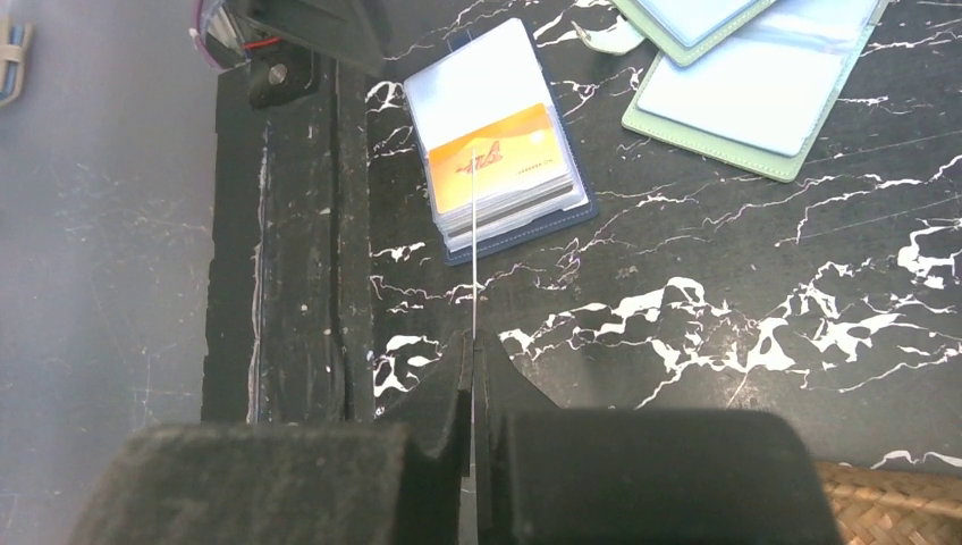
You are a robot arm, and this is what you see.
Question: What's the camera depth reading for the woven tray? A rough figure will do.
Answer: 22 cm

Question: For this image, determine the depth of the card holder at pixel <769, 164>. A rough figure will do.
Answer: 27 cm

Question: The orange credit card at pixel <515, 147> to the card holder at pixel <769, 164>, how far? A rough figure will do.
Answer: 15 cm

Question: What does the orange credit card measure lengthwise? A rough figure will do.
Answer: 9 cm

Question: Work out how far the orange credit card is from the camera's viewpoint. A rough figure will do.
Answer: 32 cm

